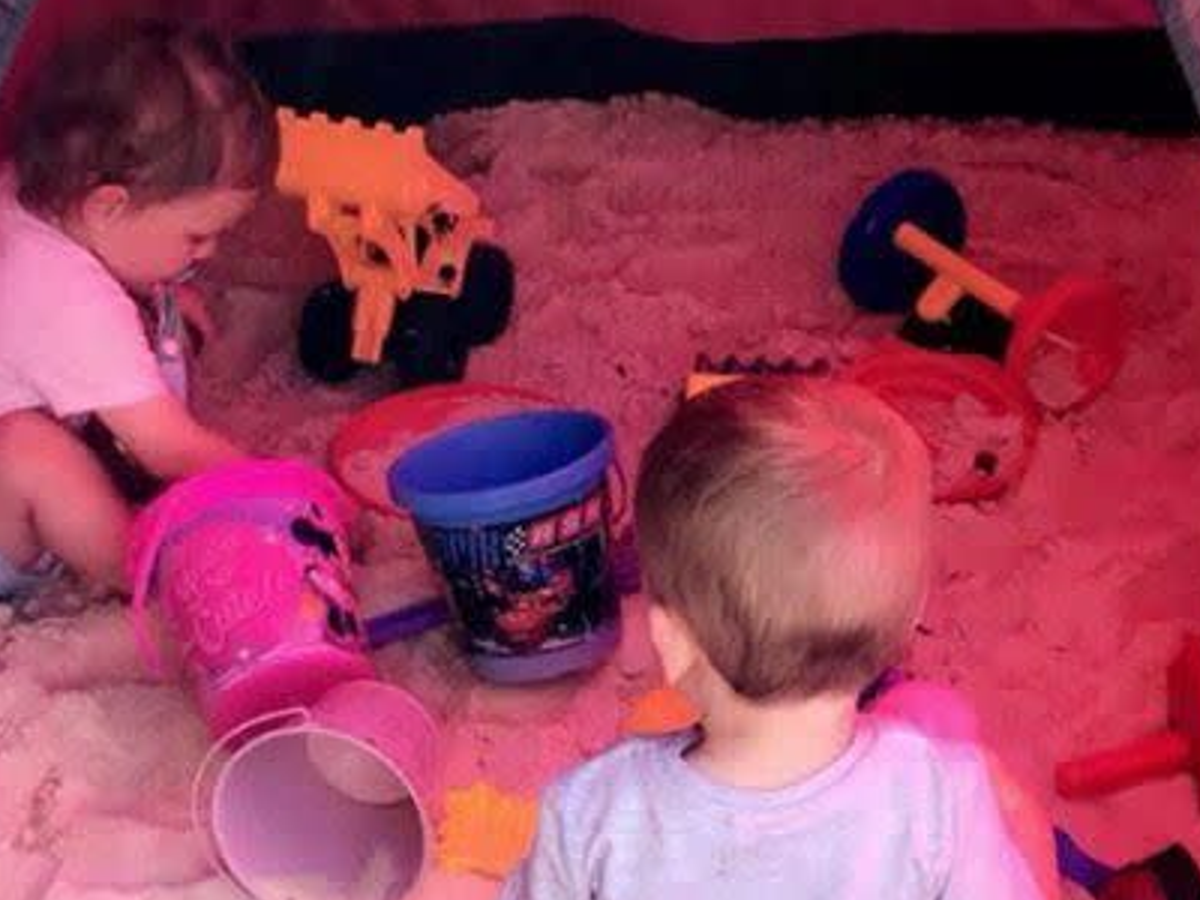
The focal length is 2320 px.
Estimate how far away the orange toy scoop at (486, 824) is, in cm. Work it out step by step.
Edges: (436, 829), (534, 829)
Actual span: about 6.5 cm
Span in the image = 534 - 436 = 98 px
Distance = focal length * actual span / span in the image = 2320 * 6.5 / 98 = 153.9 cm
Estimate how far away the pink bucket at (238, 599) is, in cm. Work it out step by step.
Edges: (245, 460), (245, 726)
Actual span: about 17.9 cm
Span in the image = 726 - 460 = 266 px
Distance = focal length * actual span / span in the image = 2320 * 17.9 / 266 = 156.1 cm
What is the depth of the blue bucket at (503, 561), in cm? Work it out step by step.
Edges: (503, 414), (503, 683)
Actual span: about 18.4 cm
Span in the image = 683 - 414 = 269 px
Distance = focal length * actual span / span in the image = 2320 * 18.4 / 269 = 158.7 cm
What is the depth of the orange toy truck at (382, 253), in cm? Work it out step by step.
Edges: (278, 110), (383, 354)
Actual span: about 21.6 cm
Span in the image = sqrt((383 - 278)^2 + (354 - 110)^2) = 266 px
Distance = focal length * actual span / span in the image = 2320 * 21.6 / 266 = 188.4 cm
